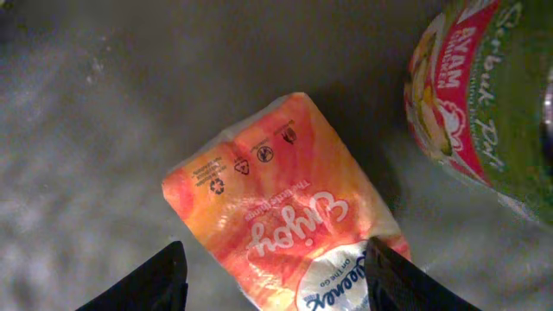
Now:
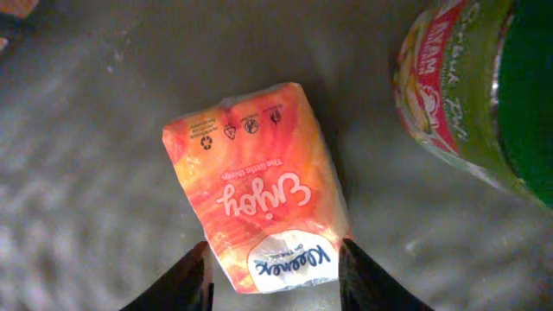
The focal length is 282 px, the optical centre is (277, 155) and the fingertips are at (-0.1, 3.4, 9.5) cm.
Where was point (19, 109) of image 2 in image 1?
out of view
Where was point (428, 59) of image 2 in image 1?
[449, 70]
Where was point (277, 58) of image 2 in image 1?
[275, 67]
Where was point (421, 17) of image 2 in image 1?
[437, 20]
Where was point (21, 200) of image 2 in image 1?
out of view
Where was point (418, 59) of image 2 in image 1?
[436, 69]
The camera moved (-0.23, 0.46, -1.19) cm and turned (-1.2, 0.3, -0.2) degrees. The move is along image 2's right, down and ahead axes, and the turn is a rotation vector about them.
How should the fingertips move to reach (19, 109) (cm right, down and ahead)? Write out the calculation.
Same point in image 1: out of view, so can't triangulate
Estimated depth ≈ 12.5 cm
Right of the camera ≈ -11.6 cm
Down from the camera ≈ -2.1 cm
From the fingertips = (right, down, depth) - fingertips = (-11.6, -2.1, 12.5) - (-0.1, 3.4, 9.5) = (-11.5, -5.5, 3.0) cm
Is that point where the fingertips would close? no
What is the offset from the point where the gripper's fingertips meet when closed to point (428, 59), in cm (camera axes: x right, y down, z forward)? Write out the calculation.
Same point in image 1: (449, 70)
Lens distortion: small
With the camera's turn undone = (449, 70) rotated by (1.2, -0.3, 0.2) degrees = (448, 64)
Disparity in x = 448 - 428 = 20 px
Pixels from centre = 448 - 277 = 171 px
Depth = (focal length · move right - pixels from centre · move ahead) / disparity = (282 · (-0.23) - 171 · (-1.19)) / 20 = (-64.86 - (-203.49)) / 20 = 138.63 / 20 = 6.9 cm
Right of the camera = (x - centre x) · depth / focal length = (428 - 277) · 6.9 / 282 = 3.7 cm
Down from the camera = (y - centre y) · depth / focal length = (59 - 155) · 6.9 / 282 = -2.3 cm
From the fingertips = (right, down, depth) - fingertips = (3.7, -2.3, 6.9) - (-0.1, 3.4, 9.5) = (3.8, -5.7, -2.6) cm
Is that point where the fingertips would close? no
